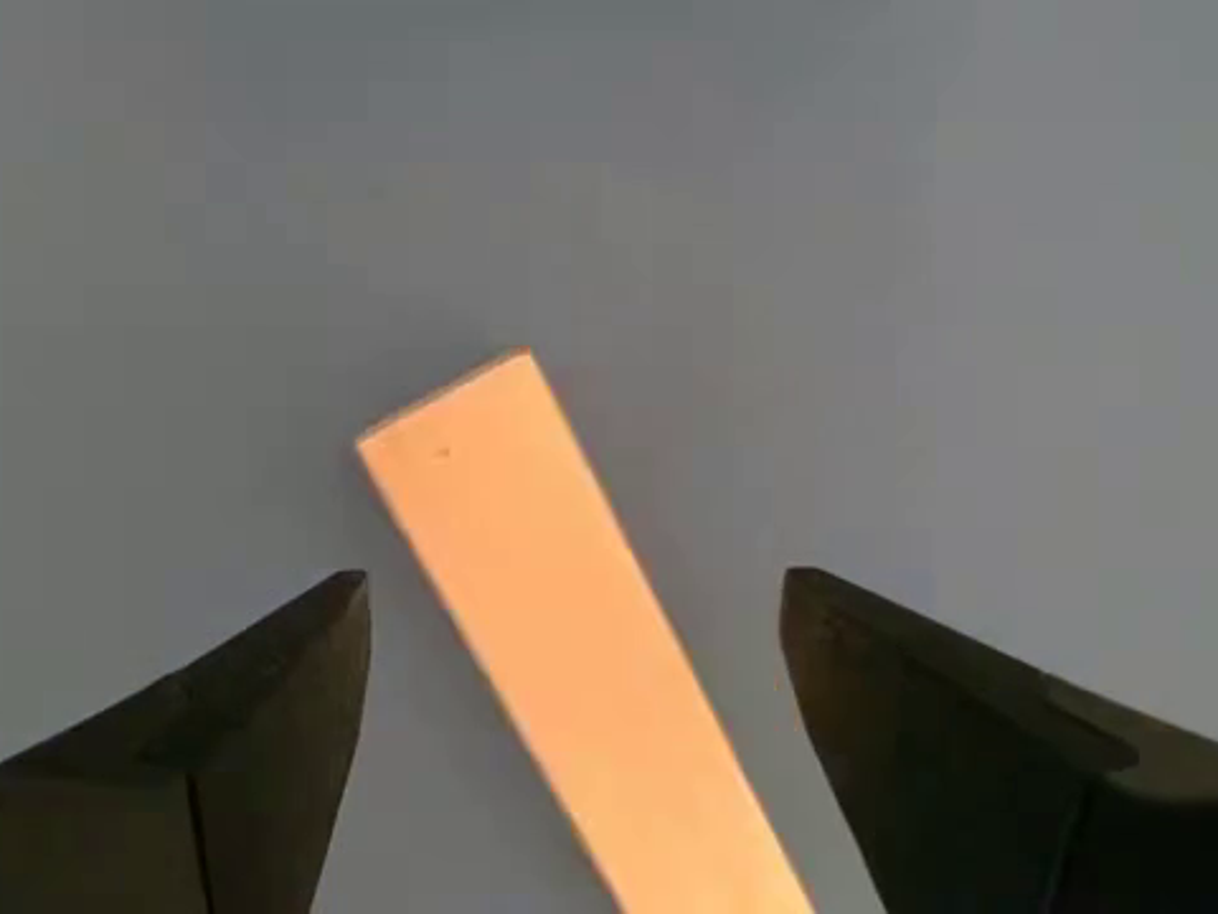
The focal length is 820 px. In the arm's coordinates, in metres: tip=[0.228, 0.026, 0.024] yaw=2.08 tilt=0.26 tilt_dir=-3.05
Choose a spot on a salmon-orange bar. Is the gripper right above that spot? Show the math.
Salmon-orange bar: pixel (475, 460)
Going straight down, the gripper lands at: (540, 558)
Error right in the picture ≈ -0.010 m
Error up in the picture ≈ 0.016 m
Picture right, in the arm's axes = (cos(yaw), sin(yaw)) = (cos(2.08), sin(2.08)) = (-0.487, 0.873)
Picture up, in the arm's axes = (-sin(yaw), cos(yaw)) = (-0.873, -0.487)
Move = error right × picture right + error up × picture up = -0.010 × (-0.487, 0.873) + 0.016 × (-0.873, -0.487) = (-0.009, -0.017) m
New position = tip + move = (0.228, 0.026) + (-0.009, -0.017) = (0.219, 0.009) m
Length of the move = √((-0.009)² + (-0.017)²) = 0.019 m
Lined up (within 0.02 m)? 0.019 < 0.02, so yes
